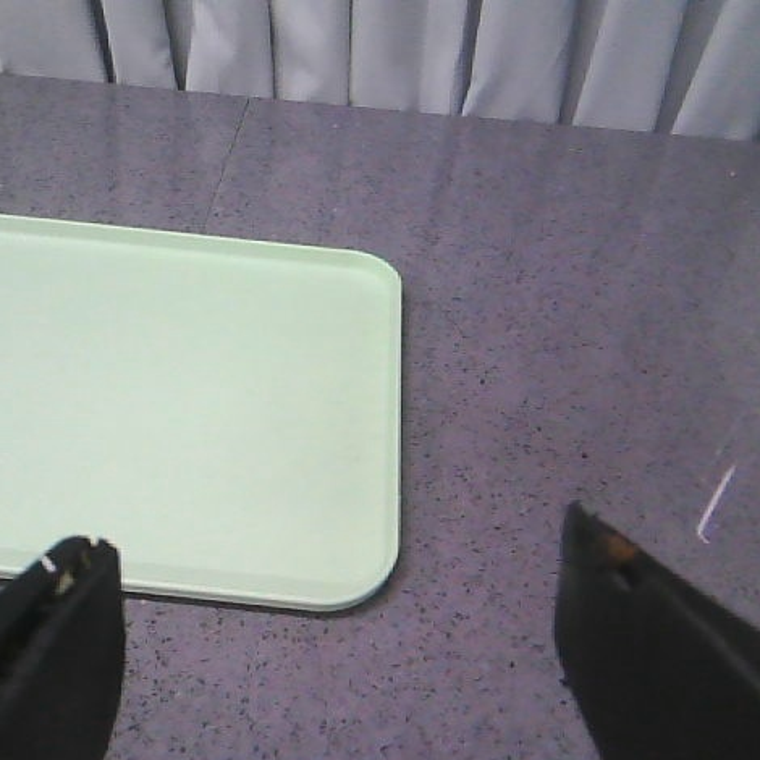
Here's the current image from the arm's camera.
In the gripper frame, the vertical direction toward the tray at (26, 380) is down.
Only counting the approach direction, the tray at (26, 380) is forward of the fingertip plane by 0.296 metres.
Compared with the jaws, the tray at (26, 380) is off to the left.
